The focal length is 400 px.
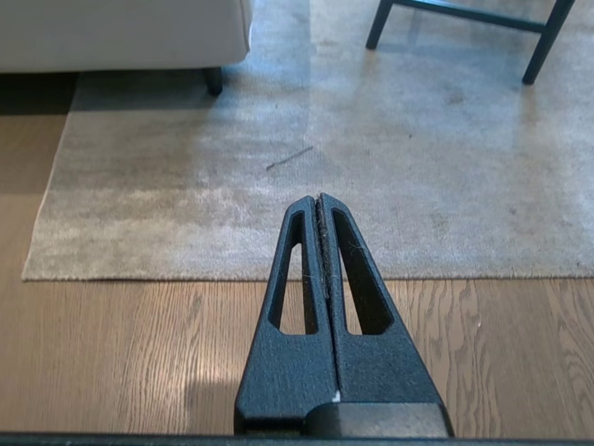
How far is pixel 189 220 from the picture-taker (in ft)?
2.581

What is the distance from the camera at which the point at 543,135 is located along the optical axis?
874 mm

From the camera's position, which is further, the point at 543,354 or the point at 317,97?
the point at 317,97

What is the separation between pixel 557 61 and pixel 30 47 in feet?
3.742

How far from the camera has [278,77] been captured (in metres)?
0.944

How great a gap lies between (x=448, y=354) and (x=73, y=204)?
77.2cm

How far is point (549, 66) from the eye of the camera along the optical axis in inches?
37.75

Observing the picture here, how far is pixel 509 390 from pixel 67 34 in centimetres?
97.5

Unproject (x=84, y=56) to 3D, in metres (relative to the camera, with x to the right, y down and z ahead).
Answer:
(-0.405, -0.315, 0.742)

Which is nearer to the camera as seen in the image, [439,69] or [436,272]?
[436,272]

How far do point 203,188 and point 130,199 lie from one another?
0.491 ft

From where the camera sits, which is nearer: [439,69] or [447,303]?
[447,303]

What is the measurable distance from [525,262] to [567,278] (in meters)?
0.079

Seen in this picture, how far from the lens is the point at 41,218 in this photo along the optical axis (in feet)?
2.595

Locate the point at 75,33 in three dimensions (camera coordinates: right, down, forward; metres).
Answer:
(-0.395, -0.336, 0.694)

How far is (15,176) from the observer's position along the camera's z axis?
836mm

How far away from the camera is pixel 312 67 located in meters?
0.958

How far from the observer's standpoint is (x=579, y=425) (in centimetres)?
64.4

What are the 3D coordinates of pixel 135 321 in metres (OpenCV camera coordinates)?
(-0.293, 0.178, 0.711)

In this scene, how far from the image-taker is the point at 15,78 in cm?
94.7

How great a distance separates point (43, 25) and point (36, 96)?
1.016 ft
